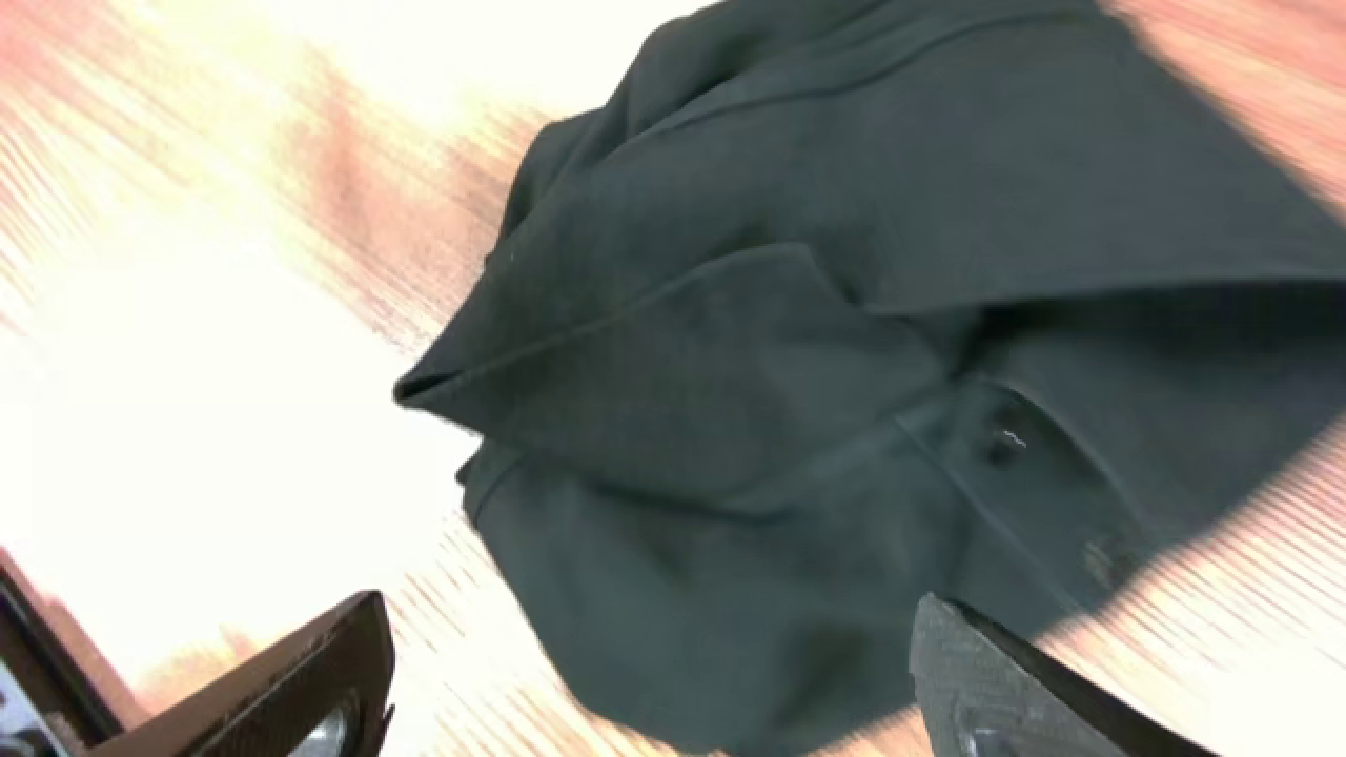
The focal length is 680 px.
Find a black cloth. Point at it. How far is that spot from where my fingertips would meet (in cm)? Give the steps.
Where the fingertips would meet: pixel (664, 626), depth: about 9.5 cm
Black cloth: pixel (890, 345), depth: about 20.4 cm
Ahead = object depth - fingertip depth = 20.4 - 9.5 = 10.9 cm
Right of the fingertips: about 6.7 cm
Down from the fingertips: about -4.4 cm
Total distance = sqrt(ahead^2 + right^2 + down^2) = sqrt(10.9^2 + 6.7^2 + (-4.4)^2) = 13.5 cm
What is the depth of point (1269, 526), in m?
0.177
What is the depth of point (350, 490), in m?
0.292
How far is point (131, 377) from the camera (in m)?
0.344
